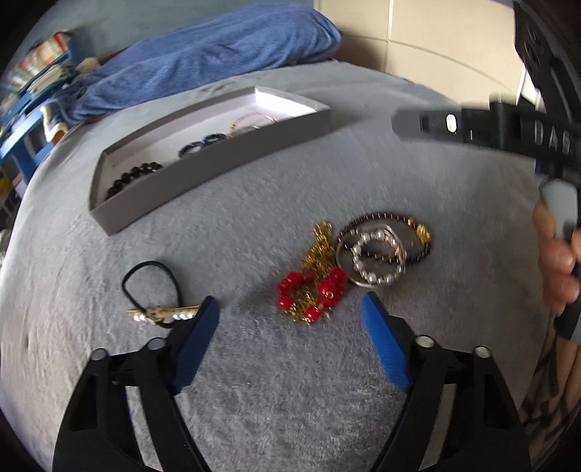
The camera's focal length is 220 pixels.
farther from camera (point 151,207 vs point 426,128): Point 151,207
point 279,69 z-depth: 684 mm
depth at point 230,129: 282 mm
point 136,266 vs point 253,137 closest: Point 136,266
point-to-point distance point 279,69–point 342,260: 867 mm
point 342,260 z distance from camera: 148 mm
